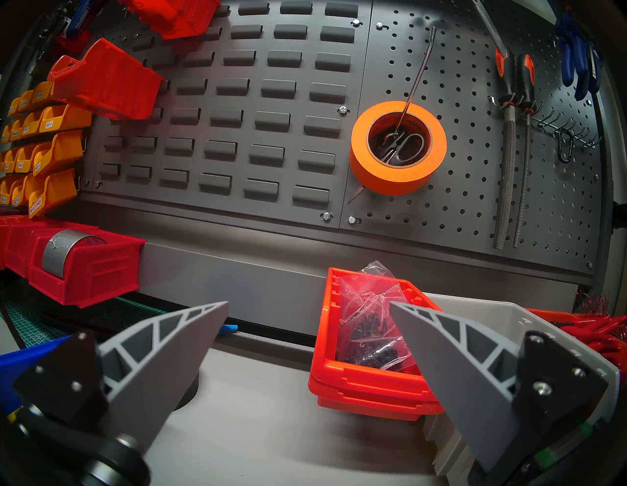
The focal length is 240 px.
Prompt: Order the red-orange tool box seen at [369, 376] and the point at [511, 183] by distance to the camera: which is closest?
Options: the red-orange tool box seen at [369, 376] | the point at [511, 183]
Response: the red-orange tool box seen at [369, 376]

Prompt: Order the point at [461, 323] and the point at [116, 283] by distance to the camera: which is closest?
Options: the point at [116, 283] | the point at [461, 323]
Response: the point at [461, 323]

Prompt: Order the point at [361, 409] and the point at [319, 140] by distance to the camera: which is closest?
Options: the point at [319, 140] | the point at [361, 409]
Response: the point at [361, 409]

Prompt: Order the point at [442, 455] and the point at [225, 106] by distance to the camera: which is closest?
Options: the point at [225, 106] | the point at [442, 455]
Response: the point at [442, 455]

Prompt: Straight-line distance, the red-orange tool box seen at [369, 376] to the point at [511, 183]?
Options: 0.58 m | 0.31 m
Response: 0.31 m

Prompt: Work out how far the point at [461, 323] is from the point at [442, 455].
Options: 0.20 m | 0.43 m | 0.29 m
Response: 0.20 m

